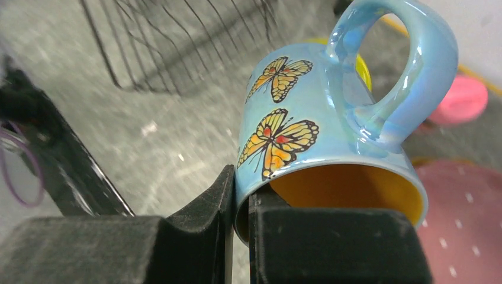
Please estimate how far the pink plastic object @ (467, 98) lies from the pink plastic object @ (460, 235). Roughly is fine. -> around 0.18 m
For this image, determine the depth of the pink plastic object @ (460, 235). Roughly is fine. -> around 0.30 m
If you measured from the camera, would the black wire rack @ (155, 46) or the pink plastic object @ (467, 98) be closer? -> the pink plastic object
